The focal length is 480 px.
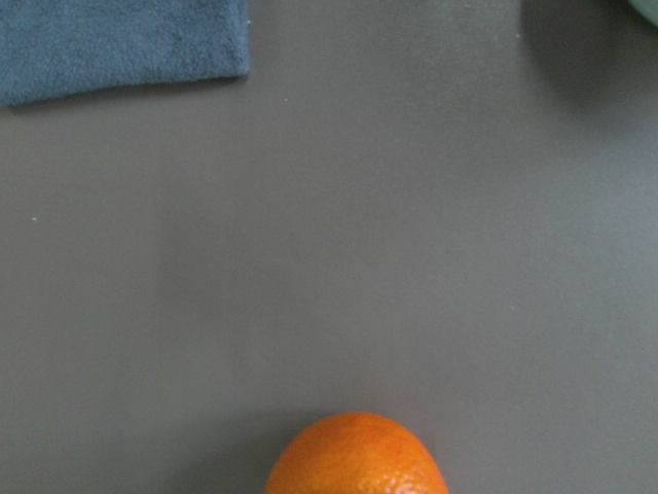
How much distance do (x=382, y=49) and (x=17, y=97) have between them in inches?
6.73

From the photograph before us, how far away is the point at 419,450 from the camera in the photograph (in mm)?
184

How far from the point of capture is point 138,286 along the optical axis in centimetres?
22.0

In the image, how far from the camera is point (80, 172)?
22.2cm

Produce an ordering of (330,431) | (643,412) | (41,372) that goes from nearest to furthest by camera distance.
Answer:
(330,431)
(643,412)
(41,372)

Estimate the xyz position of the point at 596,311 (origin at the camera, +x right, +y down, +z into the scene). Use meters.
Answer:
(0.114, 0.028, 0.203)

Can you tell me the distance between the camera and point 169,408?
0.716ft

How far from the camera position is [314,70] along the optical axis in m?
0.214

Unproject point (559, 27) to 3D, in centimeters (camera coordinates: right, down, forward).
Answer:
(9.9, -9.4, 20.4)

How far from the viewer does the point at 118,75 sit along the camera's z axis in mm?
214

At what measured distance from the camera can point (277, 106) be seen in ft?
0.705

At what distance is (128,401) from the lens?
220 mm

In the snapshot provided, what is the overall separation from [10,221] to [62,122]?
53 millimetres

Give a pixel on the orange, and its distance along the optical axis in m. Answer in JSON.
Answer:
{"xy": [359, 457], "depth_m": 0.169}

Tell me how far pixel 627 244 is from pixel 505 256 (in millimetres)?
51

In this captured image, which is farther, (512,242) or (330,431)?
(512,242)

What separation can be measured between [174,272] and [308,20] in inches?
5.10

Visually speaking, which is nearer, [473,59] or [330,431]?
[330,431]
